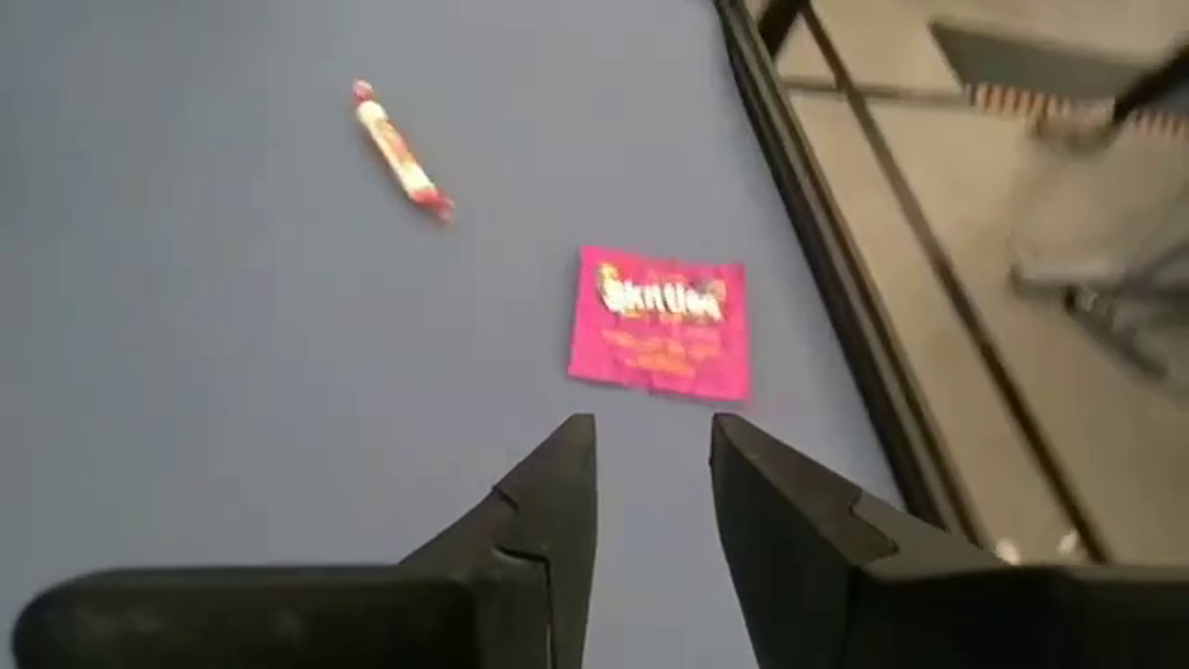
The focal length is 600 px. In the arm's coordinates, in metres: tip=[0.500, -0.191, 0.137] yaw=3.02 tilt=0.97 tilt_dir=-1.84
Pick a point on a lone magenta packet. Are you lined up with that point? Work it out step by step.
Lone magenta packet: pixel (660, 320)
Where the gripper would land, going straight down: (549, 590)
Error right in the picture ≈ 0.046 m
Error up in the picture ≈ 0.120 m
Picture right, in the arm's axes = (cos(yaw), sin(yaw)) = (cos(3.02), sin(3.02)) = (-0.993, 0.121)
Picture up, in the arm's axes = (-sin(yaw), cos(yaw)) = (-0.121, -0.993)
Move = error right · picture right + error up · picture up = 0.046 · (-0.993, 0.121) + 0.120 · (-0.121, -0.993) = (-0.060, -0.114) m
Goal = tip + move = (0.500, -0.191) + (-0.060, -0.114) = (0.440, -0.305) m
Distance to move = √((-0.060)² + (-0.114)²) = 0.129 m
Lined up (within 0.02 m)? 0.129 ≥ 0.02, so no
